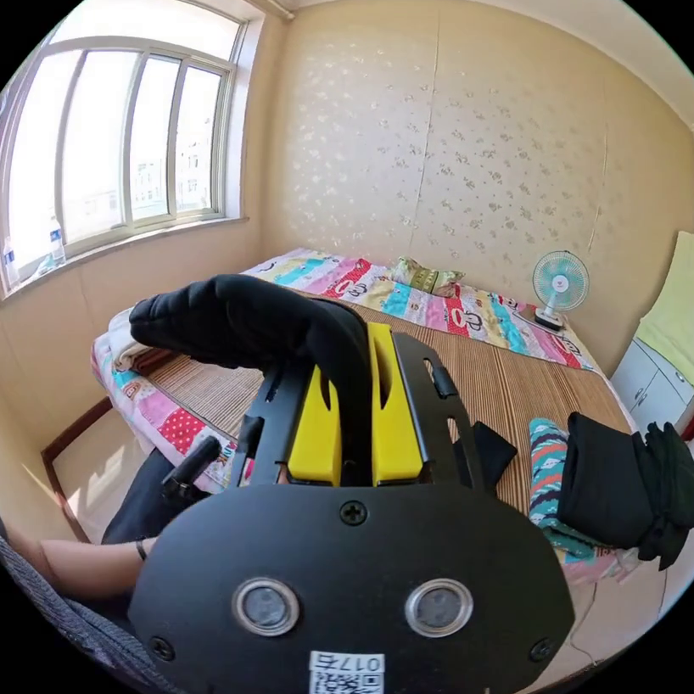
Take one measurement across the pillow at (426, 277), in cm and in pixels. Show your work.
True size ~ 51.8 cm
Opposite edges: (394, 268), (455, 285)
Size in pixels = sqrt((455 - 394)**2 + (285 - 268)**2) = 63 px
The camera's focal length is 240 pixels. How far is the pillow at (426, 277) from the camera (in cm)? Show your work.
Depth = focal length * true size / size in pixels = 240 * 51.8 / 63 = 197.3 cm
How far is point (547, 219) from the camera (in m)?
1.48
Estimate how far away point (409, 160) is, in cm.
170.5
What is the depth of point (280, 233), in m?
2.45
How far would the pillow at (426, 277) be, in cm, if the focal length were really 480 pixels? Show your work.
Depth = focal length * true size / size in pixels = 480 * 51.8 / 63 = 394.7 cm
